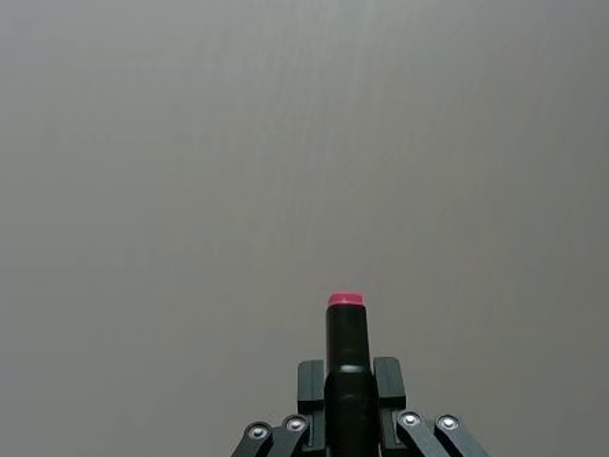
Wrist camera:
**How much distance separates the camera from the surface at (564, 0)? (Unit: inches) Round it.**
Maybe 11 inches.

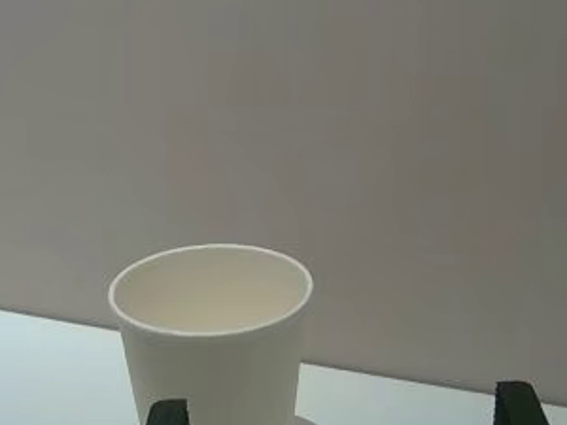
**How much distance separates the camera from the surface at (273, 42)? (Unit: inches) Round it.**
Maybe 16 inches.

